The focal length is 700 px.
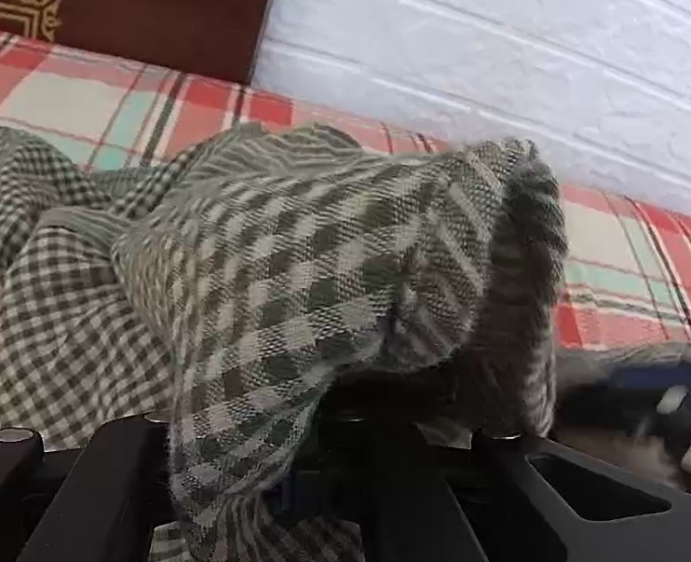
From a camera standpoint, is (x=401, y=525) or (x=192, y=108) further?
(x=192, y=108)

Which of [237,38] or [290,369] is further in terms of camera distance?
[237,38]

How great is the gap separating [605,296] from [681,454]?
0.264 metres

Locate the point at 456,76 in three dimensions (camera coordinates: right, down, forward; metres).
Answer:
(0.099, -0.173, 0.572)

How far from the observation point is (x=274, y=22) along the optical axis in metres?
0.544

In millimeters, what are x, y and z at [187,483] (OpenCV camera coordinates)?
(-22, 30, 96)

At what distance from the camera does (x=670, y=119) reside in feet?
1.943

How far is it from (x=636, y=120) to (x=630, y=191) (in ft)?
0.254

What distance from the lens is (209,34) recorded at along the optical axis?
0.533 meters

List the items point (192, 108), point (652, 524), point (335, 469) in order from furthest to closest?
point (192, 108)
point (335, 469)
point (652, 524)

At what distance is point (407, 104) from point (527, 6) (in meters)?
0.137

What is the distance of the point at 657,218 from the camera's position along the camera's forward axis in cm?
58.2

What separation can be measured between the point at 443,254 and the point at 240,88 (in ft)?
1.616

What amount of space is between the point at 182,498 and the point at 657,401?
19.9 centimetres

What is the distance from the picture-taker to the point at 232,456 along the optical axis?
0.095 m

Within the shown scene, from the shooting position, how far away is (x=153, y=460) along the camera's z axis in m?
0.093

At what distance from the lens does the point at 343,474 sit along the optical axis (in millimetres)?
99

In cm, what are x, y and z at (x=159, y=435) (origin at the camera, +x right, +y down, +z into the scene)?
(-2.7, 2.3, 9.9)

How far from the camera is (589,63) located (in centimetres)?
56.1

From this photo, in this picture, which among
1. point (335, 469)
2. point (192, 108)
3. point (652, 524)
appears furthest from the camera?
point (192, 108)

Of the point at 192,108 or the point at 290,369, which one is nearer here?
the point at 290,369

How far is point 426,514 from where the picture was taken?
0.252ft
